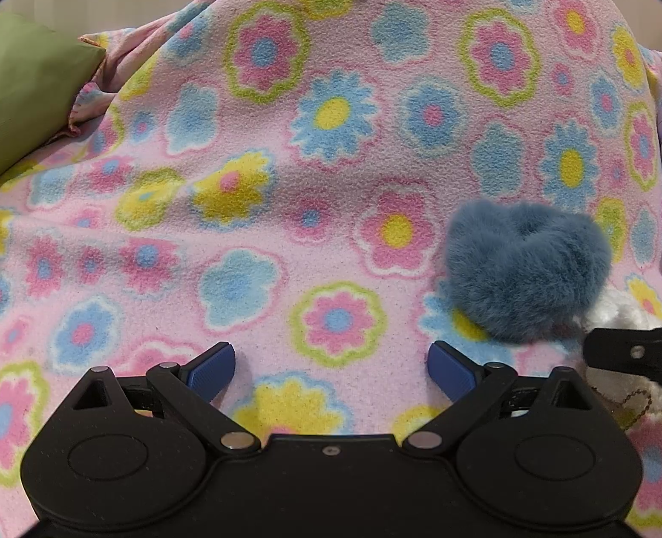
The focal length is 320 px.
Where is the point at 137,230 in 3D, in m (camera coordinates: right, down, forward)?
(-0.131, -0.027, 0.186)

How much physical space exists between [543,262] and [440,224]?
0.300 ft

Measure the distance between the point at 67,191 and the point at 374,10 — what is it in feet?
0.90

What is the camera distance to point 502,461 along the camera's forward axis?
0.154 ft

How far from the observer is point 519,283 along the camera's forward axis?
0.416 feet

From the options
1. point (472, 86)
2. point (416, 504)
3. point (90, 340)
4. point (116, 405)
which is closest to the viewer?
point (416, 504)

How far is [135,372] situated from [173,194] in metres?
0.12

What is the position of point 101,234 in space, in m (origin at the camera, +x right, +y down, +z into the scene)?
(-0.150, -0.023, 0.168)

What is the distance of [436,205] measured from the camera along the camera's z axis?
0.21 meters

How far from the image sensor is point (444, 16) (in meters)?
0.17

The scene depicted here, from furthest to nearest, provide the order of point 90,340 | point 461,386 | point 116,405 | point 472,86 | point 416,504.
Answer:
1. point 472,86
2. point 90,340
3. point 461,386
4. point 116,405
5. point 416,504

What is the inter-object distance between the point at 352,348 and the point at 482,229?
0.09 m

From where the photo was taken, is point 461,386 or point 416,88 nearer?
point 461,386

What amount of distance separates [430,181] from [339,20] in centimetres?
13.7

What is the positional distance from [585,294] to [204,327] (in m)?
0.19

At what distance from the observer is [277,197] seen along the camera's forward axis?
0.658ft

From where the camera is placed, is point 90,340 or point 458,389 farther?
point 90,340

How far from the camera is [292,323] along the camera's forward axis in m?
0.16

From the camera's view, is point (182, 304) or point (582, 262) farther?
point (182, 304)

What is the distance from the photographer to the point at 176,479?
1.73 inches

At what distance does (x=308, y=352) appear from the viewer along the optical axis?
146 millimetres

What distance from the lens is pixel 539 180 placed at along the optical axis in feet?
0.63

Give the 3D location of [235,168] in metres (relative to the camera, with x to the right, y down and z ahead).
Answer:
(-0.065, -0.069, 0.203)
